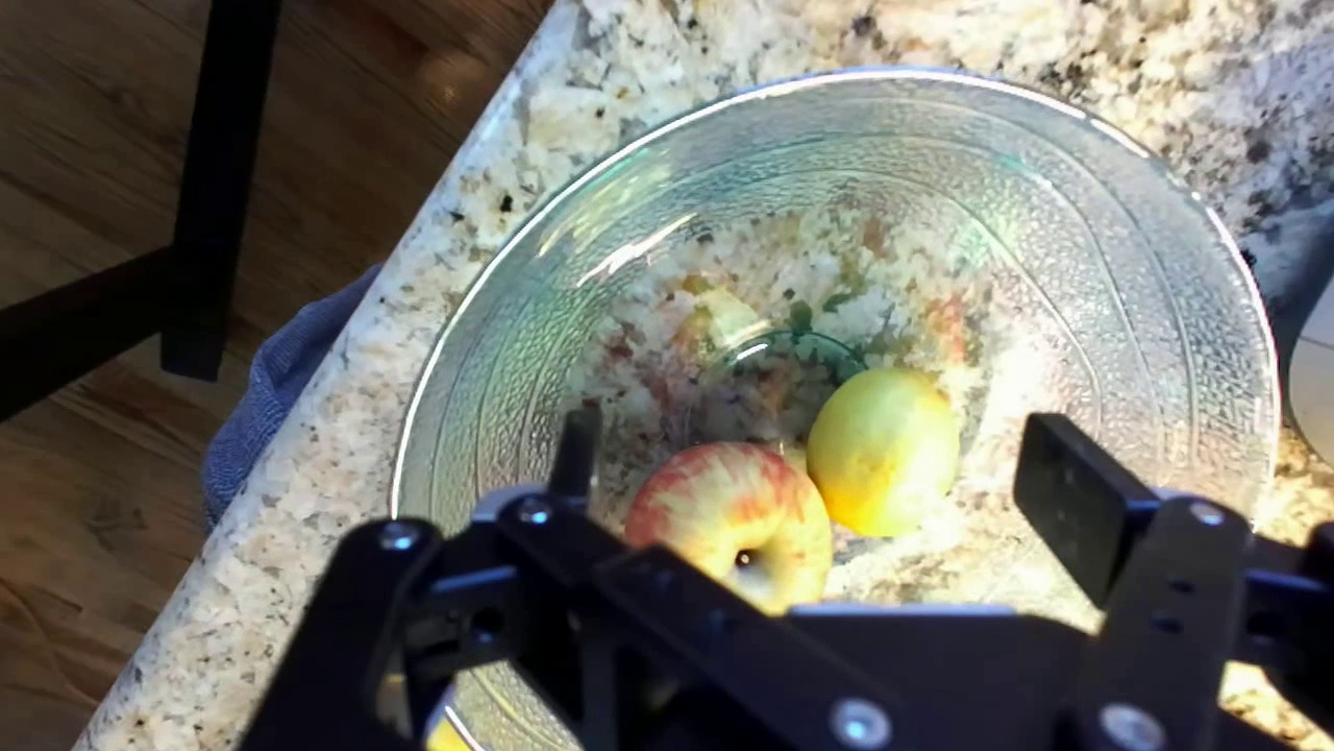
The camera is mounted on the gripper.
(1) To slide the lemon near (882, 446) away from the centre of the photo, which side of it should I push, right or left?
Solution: left
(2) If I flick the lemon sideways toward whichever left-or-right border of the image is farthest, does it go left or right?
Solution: left
